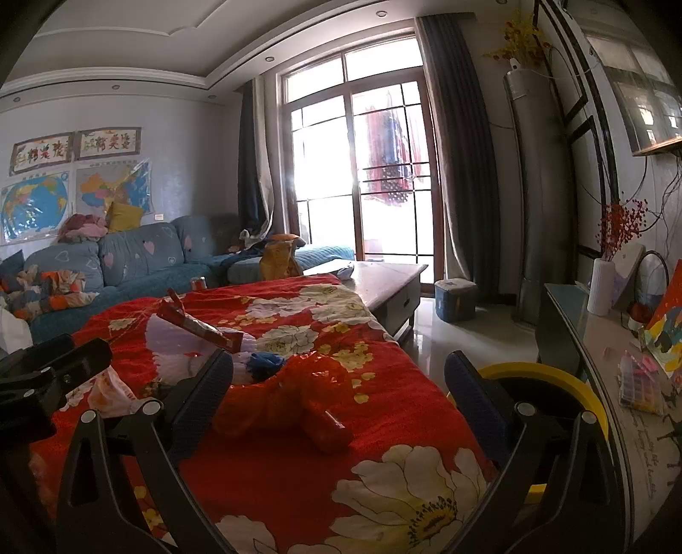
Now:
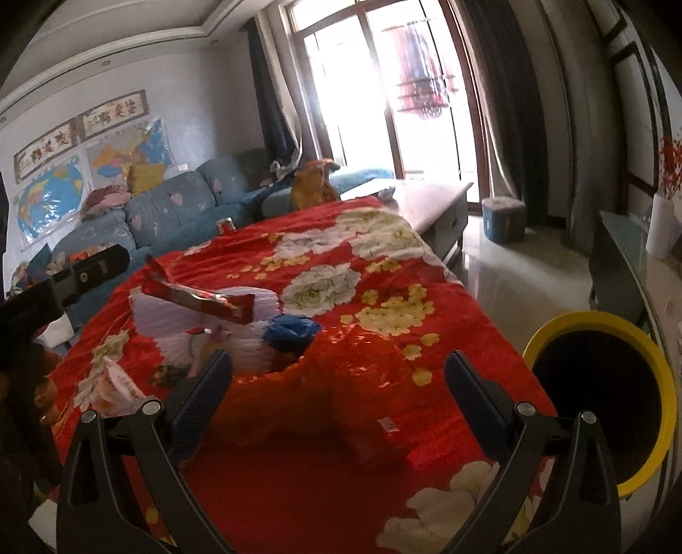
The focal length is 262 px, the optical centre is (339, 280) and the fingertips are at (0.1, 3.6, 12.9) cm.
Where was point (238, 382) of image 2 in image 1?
[230, 387]
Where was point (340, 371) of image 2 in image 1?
[306, 375]
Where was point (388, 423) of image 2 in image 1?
[336, 420]
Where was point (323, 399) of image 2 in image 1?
[294, 395]
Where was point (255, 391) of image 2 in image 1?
[244, 395]
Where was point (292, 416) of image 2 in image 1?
[270, 410]
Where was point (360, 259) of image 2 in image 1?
[318, 322]
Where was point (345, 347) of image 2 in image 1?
[310, 362]
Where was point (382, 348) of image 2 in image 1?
[332, 365]
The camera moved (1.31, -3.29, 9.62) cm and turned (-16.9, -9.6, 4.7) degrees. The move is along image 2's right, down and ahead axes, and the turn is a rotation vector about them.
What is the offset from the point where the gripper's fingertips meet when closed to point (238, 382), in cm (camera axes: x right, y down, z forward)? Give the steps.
Match in image 1: (230, 387)
Lens distortion: too large to triangulate
Depth ≈ 16.7 cm
Right of the camera ≈ -7.2 cm
Down from the camera ≈ 7.3 cm
Offset = (right, down, depth) − fingertips = (-7.2, 7.3, 16.7) − (0.1, 3.6, 12.9) = (-7.3, 3.7, 3.8) cm
Would closing now pinch that exact spot? no
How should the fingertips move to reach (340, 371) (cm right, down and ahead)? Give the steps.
Match in image 1: (306, 375)
Lens distortion: small
With the camera's turn undone = (306, 375) rotated by (16.9, 9.6, -4.7) degrees = (355, 294)
Parallax in y = 294 − 371 = -77 px
Pixels from centre = 294 − 280 = 14 px
Depth = (focal length × move down − pixels from centre × move ahead) / parallax = (262 × (-3.29) − 14 × 9.62) / (-77) = (-861.98 − 134.68) / (-77) = -996.66 / (-77) = 12.9 cm
Right of the camera ≈ 0.1 cm
Down from the camera ≈ 4.7 cm
Offset = (right, down, depth) − fingertips = (0.1, 4.7, 12.9) − (0.1, 3.6, 12.9) = (0.0, 1.1, 0.0) cm
Would closing now pinch that exact spot? yes
